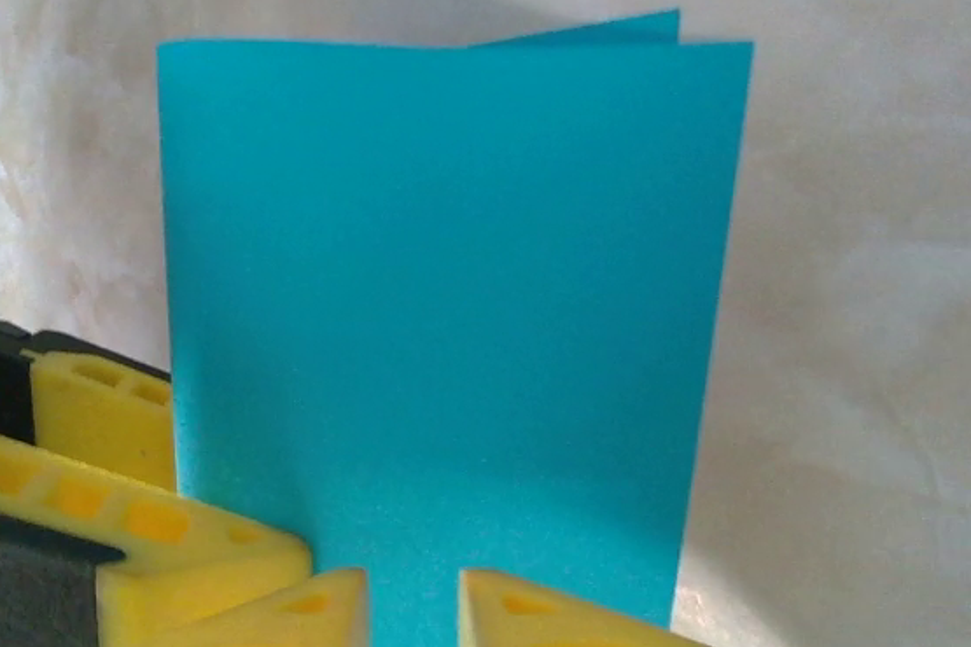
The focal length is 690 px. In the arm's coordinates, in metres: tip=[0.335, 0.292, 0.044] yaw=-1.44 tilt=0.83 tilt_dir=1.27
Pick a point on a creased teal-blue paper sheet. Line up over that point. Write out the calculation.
Creased teal-blue paper sheet: pixel (443, 257)
Going straight down, the gripper lands at: (525, 546)
Error right in the image: about -0.011 m
Error up in the image: about 0.046 m
Image right, in the arm's axes = (cos(yaw), sin(yaw)) = (cos(-1.44), sin(-1.44)) = (0.130, -0.991)
Image up, in the arm's axes = (-sin(yaw), cos(yaw)) = (0.991, 0.130)
Move = error right * image right + error up * image up = -0.011 * (0.130, -0.991) + 0.046 * (0.991, 0.130) = (0.044, 0.017) m
New position = tip + move = (0.335, 0.292) + (0.044, 0.017) = (0.379, 0.309) m
Length of the move = sqrt(0.044^2 + 0.017^2) = 0.047 m
Lined up before the move (within 0.02 m)? 0.047 >= 0.02, so no
